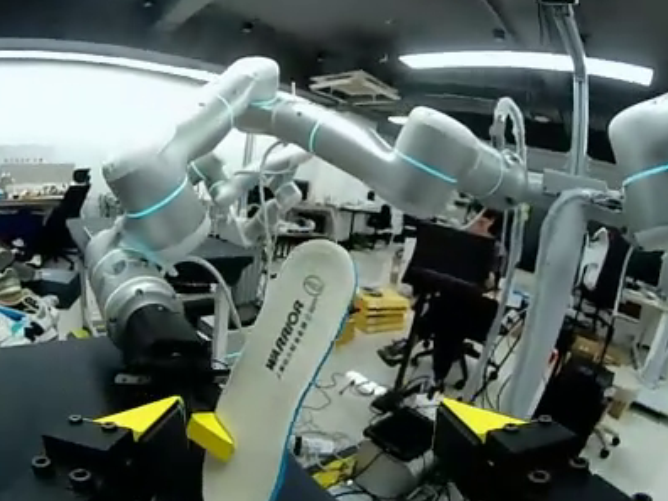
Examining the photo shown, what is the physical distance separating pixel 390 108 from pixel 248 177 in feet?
16.69

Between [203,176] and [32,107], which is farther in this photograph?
[32,107]

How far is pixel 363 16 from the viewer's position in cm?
372.5

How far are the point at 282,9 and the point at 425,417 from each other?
456.2 centimetres

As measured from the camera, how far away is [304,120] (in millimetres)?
658

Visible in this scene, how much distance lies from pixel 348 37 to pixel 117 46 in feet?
10.09

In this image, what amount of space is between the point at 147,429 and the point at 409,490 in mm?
1190

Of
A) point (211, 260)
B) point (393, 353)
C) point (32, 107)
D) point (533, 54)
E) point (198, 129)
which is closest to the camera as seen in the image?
point (198, 129)

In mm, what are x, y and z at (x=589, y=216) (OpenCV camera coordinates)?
(630, -95, 713)

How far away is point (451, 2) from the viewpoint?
3058 mm

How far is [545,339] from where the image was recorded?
0.80m

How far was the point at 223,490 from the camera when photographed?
0.729 feet

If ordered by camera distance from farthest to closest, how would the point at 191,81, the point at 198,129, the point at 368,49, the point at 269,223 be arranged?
1. the point at 368,49
2. the point at 191,81
3. the point at 269,223
4. the point at 198,129

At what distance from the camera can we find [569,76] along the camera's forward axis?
130.53 inches

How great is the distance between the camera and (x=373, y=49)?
468.9 centimetres

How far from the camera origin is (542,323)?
0.79 m

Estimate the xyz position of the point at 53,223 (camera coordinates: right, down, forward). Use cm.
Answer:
(-286.1, -34.1, 282.5)

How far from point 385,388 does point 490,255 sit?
3.482ft

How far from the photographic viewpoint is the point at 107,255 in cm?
40.0

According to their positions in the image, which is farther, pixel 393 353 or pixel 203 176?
pixel 393 353

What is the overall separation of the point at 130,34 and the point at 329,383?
447.0 centimetres

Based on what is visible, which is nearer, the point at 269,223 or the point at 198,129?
the point at 198,129

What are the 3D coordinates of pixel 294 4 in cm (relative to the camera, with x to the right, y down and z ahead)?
(-42.6, -302.6, 358.5)
